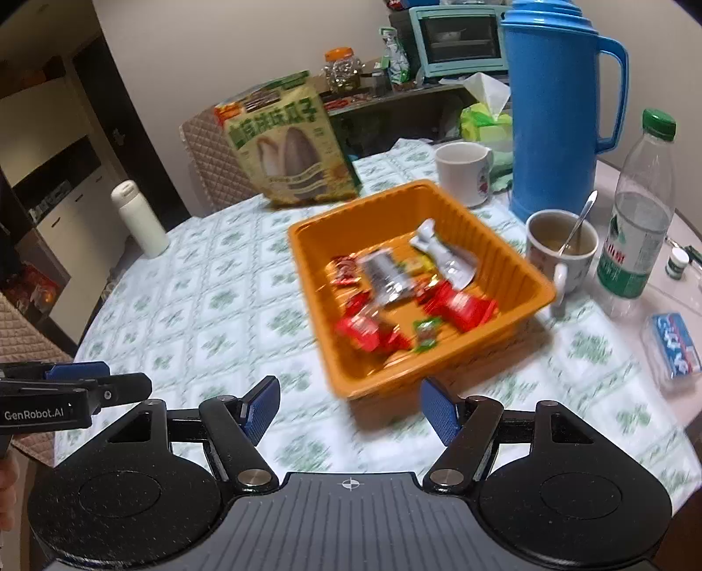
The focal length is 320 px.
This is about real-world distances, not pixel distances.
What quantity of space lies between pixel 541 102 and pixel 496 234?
178mm

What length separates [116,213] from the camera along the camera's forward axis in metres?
2.383

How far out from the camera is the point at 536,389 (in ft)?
0.852

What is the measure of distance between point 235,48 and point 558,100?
4.234ft

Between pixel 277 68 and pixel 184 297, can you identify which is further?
pixel 277 68

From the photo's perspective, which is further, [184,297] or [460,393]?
[184,297]

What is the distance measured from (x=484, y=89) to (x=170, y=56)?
1.261 metres

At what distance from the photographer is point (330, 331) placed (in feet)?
0.963

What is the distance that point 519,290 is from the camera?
0.956 ft

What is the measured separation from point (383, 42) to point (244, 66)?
589 millimetres

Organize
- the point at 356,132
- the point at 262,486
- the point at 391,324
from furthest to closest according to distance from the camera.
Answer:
1. the point at 356,132
2. the point at 391,324
3. the point at 262,486

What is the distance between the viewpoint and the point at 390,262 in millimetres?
390

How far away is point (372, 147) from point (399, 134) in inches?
5.87

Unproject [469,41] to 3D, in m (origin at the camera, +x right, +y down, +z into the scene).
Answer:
(0.460, -1.006, 0.899)

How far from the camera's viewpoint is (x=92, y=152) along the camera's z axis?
206.0 cm

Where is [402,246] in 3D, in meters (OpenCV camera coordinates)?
(0.072, -0.079, 0.443)

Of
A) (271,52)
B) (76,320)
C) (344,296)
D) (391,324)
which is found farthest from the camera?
(76,320)

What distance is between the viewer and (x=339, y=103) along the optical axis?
977mm

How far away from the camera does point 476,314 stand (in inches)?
12.36

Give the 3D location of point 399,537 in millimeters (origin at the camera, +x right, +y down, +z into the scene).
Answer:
(8, 37, 42)

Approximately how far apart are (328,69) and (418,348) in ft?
3.876

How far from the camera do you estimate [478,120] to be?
54.0 cm
